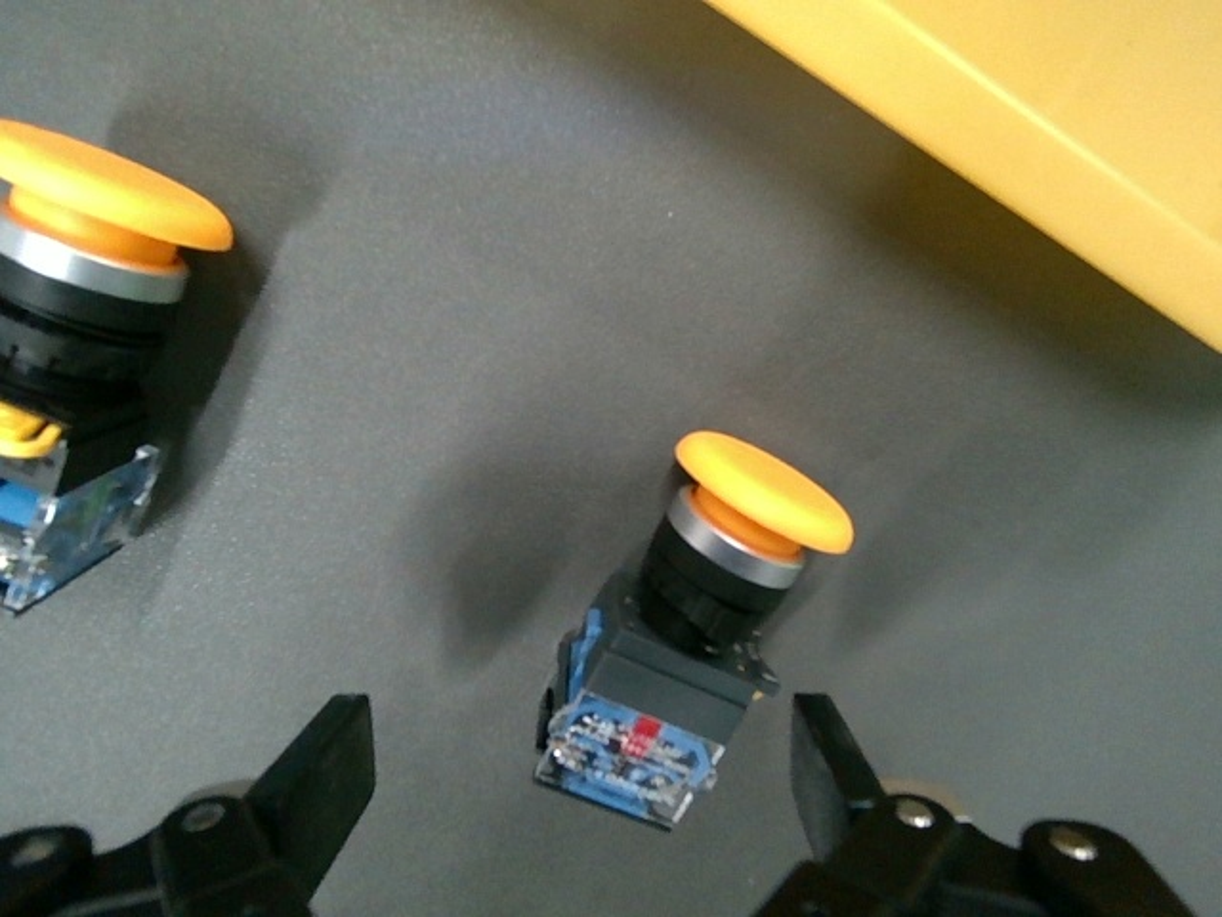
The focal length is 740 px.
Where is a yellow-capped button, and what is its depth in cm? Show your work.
Location: (760, 501)
Endpoints: (676, 454), (846, 549)
Size in pixels = √((846 - 676)² + (549 - 454)²) = 195 px
True size ≈ 3.8 cm
Distance = focal length · true size / size in pixels = 740 · 3.8 / 195 = 14.4 cm
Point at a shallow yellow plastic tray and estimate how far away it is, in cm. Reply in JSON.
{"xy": [1075, 106], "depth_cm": 14.9}
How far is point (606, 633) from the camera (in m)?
0.145
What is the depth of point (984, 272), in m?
0.158
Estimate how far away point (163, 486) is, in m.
0.156
